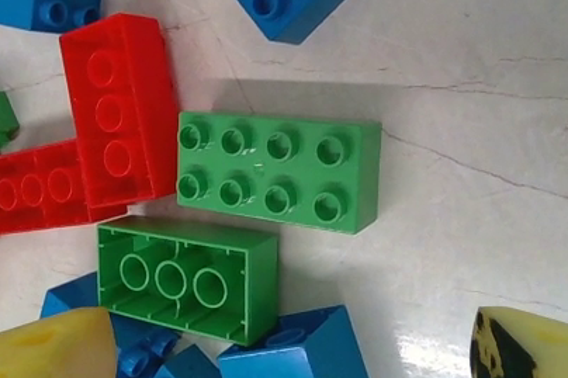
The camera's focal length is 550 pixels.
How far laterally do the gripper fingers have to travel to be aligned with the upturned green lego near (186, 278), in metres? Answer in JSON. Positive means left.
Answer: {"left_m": 0.034}
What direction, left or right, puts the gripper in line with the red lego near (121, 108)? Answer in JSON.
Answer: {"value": "left"}
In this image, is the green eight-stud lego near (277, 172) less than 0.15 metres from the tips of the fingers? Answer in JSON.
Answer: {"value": true}
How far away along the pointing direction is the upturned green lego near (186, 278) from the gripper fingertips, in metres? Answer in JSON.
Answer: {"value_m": 0.073}
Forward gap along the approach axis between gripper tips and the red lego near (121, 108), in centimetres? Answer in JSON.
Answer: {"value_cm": 10.4}
